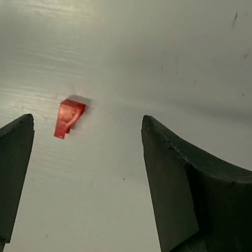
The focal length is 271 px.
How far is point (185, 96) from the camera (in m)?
0.223
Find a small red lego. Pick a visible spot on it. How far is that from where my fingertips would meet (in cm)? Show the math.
Where the fingertips would meet: at (86, 121), depth ~ 14.9 cm
Small red lego: at (68, 117), depth ~ 23.1 cm
Ahead = object depth - fingertip depth = 23.1 - 14.9 = 8.2 cm
Right of the fingertips ~ -1.8 cm
Down from the fingertips ~ 0.7 cm
Straight-line distance = sqrt(ahead**2 + right**2 + down**2) = sqrt(8.2**2 + (-1.8)**2 + 0.7**2) = 8.4 cm
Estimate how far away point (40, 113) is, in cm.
25.3
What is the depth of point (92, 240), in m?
0.266
